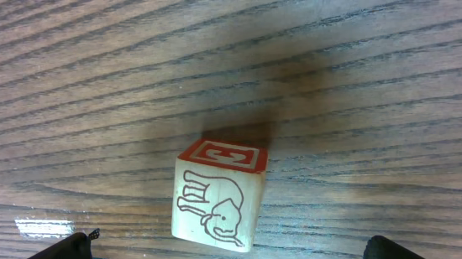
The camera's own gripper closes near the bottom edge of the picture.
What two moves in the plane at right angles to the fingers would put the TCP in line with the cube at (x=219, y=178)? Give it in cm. 0.5 cm left and 2.5 cm up
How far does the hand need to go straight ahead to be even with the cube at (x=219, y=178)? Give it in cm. 0.5 cm
